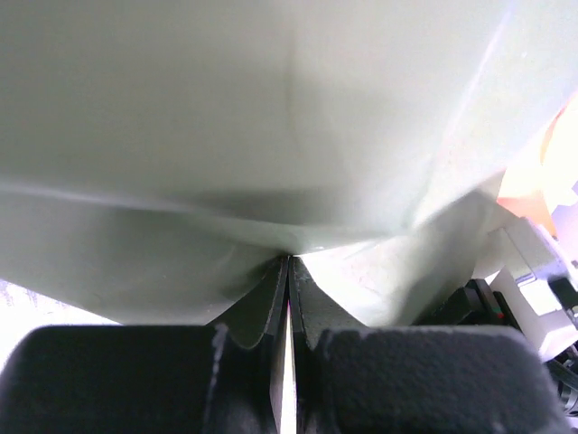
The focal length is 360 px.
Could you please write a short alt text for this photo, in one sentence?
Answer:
A dark gripper meets a pale grey-green, sheet-like material in a close-up view.
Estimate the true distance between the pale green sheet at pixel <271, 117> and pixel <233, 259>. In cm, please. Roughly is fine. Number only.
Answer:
5
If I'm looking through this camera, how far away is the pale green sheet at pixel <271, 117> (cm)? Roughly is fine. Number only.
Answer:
11
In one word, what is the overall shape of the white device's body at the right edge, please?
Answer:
Boxy
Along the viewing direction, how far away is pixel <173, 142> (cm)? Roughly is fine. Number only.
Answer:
9
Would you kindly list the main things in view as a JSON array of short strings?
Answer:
["pale grey-green sheet-like material", "black gripper fingers", "white and black device", "orange-toned object"]
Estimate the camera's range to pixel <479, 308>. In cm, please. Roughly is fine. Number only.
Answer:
22
